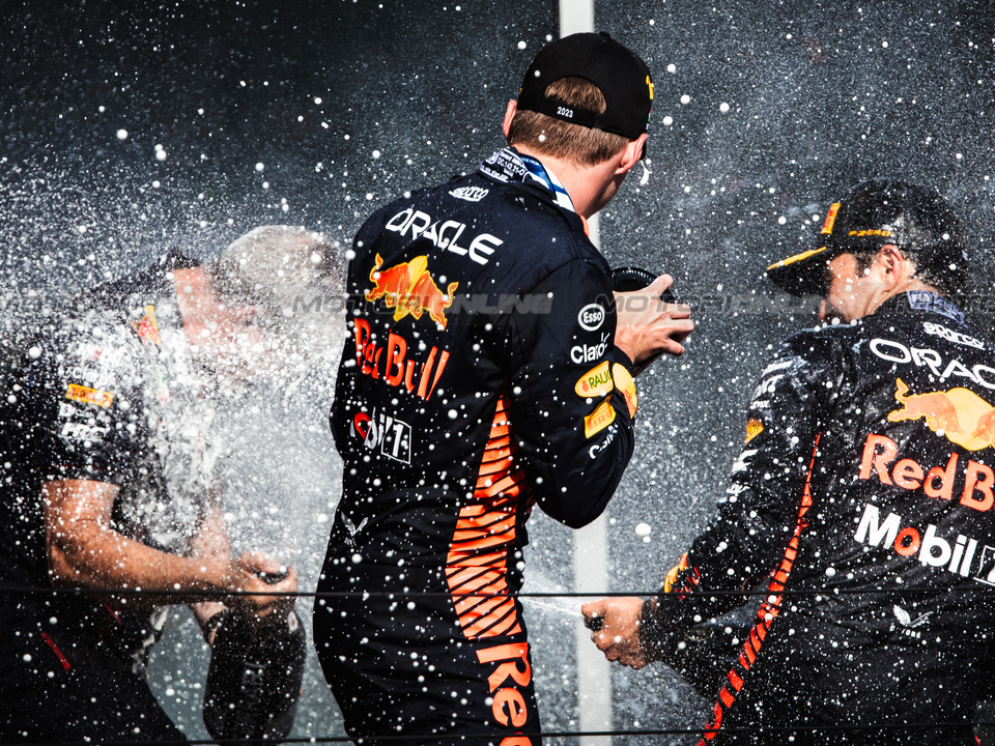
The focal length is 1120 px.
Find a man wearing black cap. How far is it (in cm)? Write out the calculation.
Location: (484, 405)
Opposite edges: (394, 735), (586, 33)
Apparent span = √((586 - 394)² + (735 - 33)²) = 728 px
Actual span ≈ 104.0 cm
Distance from the camera = focal length · actual span / apparent span = 1120 · 104.0 / 728 = 160.0 cm
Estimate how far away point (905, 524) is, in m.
2.019
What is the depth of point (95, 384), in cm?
221.4
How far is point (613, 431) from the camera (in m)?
1.601
